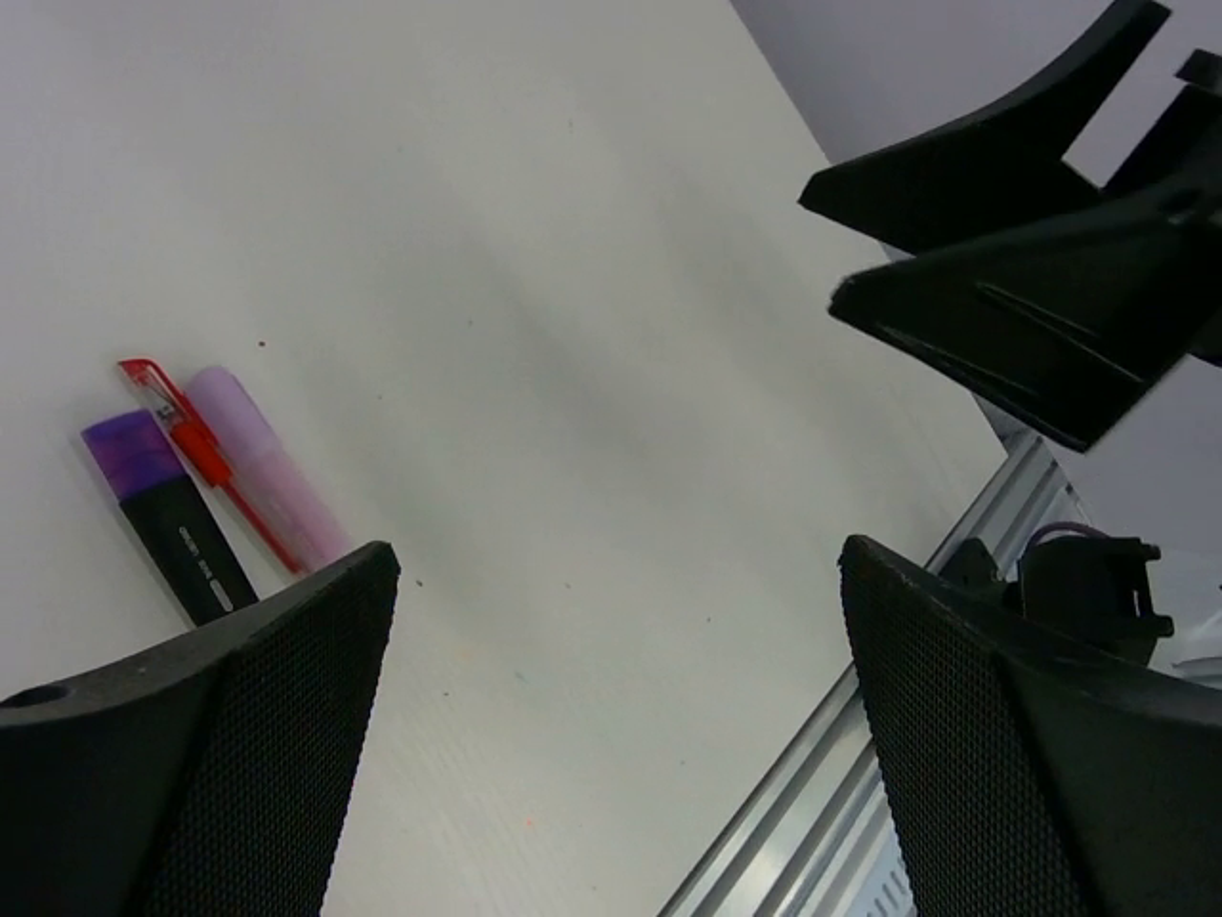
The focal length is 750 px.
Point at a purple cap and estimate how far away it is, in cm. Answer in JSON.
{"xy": [138, 459], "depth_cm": 29.8}
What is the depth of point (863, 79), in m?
0.714
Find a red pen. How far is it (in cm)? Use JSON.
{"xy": [159, 392], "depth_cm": 32.0}
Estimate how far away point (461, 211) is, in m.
0.449
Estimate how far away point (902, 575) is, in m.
0.119
